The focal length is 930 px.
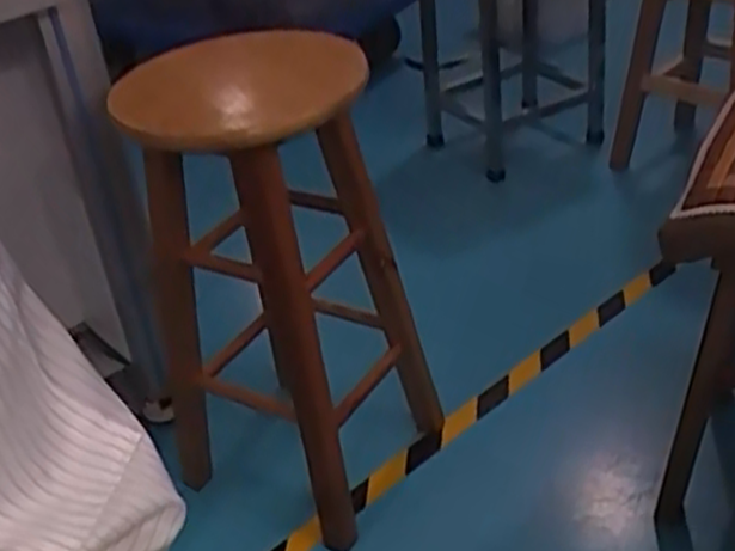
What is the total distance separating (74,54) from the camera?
108.7 centimetres

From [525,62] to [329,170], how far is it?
53.44 inches

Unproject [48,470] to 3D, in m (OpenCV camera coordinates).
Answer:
(-0.112, 0.069, 0.325)

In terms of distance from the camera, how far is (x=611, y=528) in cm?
142.7

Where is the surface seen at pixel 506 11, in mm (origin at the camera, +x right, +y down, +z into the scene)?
(329, -627, 2207)

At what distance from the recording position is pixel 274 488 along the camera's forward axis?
4.129 ft

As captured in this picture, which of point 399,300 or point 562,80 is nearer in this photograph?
point 399,300

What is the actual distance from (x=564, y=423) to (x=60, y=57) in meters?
0.96

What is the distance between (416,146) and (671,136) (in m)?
0.71

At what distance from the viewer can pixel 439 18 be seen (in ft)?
6.69

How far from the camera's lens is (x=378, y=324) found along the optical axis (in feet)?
4.39

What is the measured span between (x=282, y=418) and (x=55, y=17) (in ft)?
1.85

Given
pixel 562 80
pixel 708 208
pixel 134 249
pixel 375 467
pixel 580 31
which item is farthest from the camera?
pixel 562 80

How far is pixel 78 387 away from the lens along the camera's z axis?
1.141ft

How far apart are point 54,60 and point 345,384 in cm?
63.8

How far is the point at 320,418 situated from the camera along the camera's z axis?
119.3 centimetres

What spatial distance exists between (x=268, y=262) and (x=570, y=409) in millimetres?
702

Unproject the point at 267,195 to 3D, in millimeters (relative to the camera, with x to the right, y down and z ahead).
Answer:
(-110, -88, 1014)

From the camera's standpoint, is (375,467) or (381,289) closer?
(381,289)

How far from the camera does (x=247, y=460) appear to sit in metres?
1.26

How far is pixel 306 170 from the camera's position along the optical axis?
1.19 meters

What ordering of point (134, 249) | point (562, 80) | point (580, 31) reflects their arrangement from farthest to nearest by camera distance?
point (562, 80) → point (580, 31) → point (134, 249)

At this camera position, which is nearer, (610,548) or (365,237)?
(365,237)
